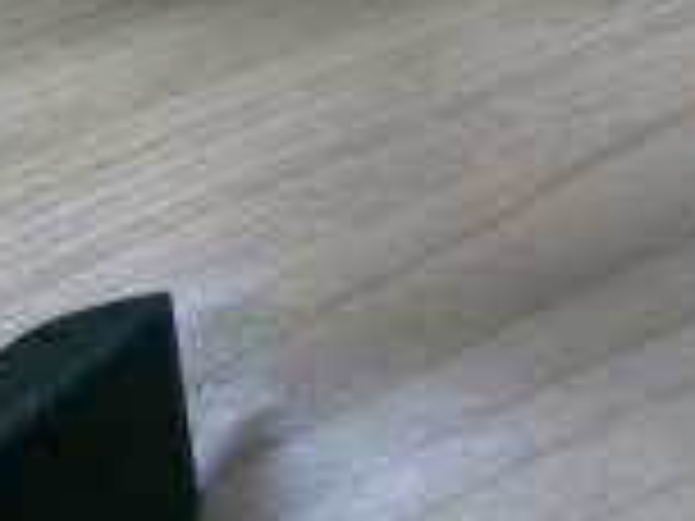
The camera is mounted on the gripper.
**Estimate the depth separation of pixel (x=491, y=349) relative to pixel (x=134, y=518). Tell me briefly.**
Depth difference is 46 millimetres.

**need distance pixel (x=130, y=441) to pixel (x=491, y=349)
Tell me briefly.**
It's about 60 millimetres.

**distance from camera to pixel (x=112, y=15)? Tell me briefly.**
180 millimetres from the camera.

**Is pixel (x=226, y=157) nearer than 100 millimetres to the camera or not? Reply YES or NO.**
NO

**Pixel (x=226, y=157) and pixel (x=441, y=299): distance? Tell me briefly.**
43 millimetres or so.

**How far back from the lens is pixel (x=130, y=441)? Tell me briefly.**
87 millimetres from the camera.

